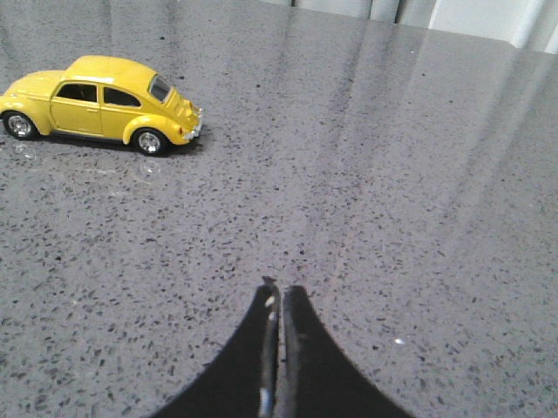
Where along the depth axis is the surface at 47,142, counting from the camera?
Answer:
23.9 cm.
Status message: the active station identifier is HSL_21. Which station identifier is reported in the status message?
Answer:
The reported station identifier is HSL_21.
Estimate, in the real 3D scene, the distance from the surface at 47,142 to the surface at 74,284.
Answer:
11.0 cm.
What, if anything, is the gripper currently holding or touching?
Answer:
Nothing.
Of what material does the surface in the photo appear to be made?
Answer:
The surface appears to be made of polished, speckled stone, such as granite.
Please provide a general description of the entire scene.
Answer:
A yellow toy car with a rounded body rests on a speckled grey surface toward the upper left of the view. Dark gripper fingers are visible at the bottom edge, and most of the surface is otherwise bare. A pale vertical background can be seen beyond the far edge of the surface.
